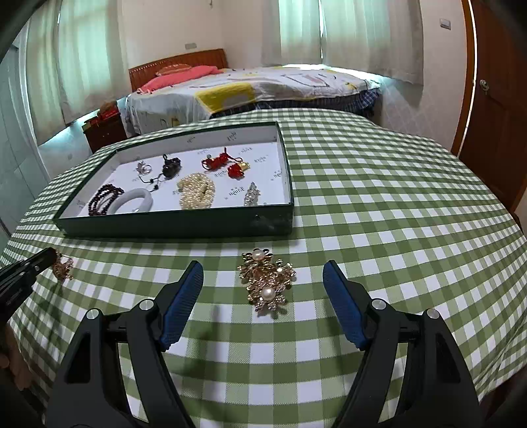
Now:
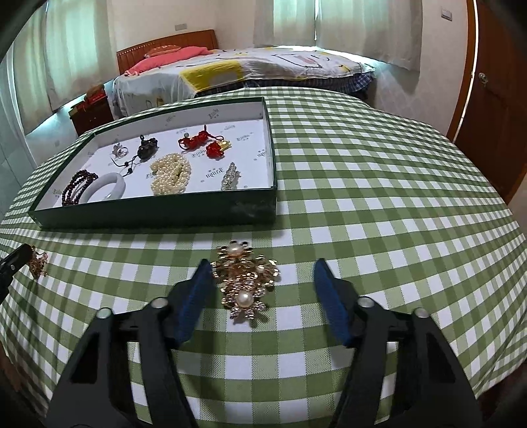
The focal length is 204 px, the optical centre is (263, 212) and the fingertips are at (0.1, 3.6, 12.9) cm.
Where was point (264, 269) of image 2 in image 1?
[283, 270]
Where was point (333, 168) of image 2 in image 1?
[341, 186]
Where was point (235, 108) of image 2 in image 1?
[252, 131]
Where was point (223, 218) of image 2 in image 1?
[246, 230]
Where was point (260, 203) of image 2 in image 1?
[278, 218]
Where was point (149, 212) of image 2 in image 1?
[178, 224]
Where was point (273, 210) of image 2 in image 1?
[290, 223]
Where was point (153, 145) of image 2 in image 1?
[177, 164]
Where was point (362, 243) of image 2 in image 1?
[366, 249]
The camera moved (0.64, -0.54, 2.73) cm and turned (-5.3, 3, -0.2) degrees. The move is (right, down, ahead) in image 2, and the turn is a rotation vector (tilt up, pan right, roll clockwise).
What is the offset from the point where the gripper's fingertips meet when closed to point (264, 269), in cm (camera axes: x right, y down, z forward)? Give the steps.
In image 1: (283, 270)
Lens distortion: small
Without the rotation = (283, 270) rotated by (5.3, -3, 0.2) degrees = (272, 250)
Shift in y = 250 - 269 = -19 px
Pixels from centre = 250 - 212 = 38 px
Depth = (focal length · move down - pixels from centre · move ahead) / shift = (204 · (-0.54) - 38 · 2.73) / (-19) = (-110.16 - 103.74) / (-19) = -213.9 / (-19) = 11.3 cm
Right of the camera = (x - centre x) · depth / focal length = (264 - 263) · 11.3 / 204 = 0.1 cm
Down from the camera = (y - centre y) · depth / focal length = (269 - 212) · 11.3 / 204 = 3.2 cm
Offset = (right, down, depth) - fingertips = (0.1, 3.2, 11.3) - (0.1, 3.6, 12.9) = (0.0, -0.4, -1.6) cm
Between the fingers? yes
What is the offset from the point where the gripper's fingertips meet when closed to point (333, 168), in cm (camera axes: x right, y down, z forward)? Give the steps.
In image 1: (341, 186)
Lens distortion: small
Without the rotation = (341, 186) rotated by (5.3, -3, 0.2) degrees = (330, 167)
Shift in x = 330 - 333 = -3 px, too small to triangulate
Depth ≈ 20.2 cm
Right of the camera ≈ 7.4 cm
Down from the camera ≈ -4.7 cm
Offset = (right, down, depth) - fingertips = (7.4, -4.7, 20.2) - (0.1, 3.6, 12.9) = (7.3, -8.3, 7.3) cm
Between the fingers? no
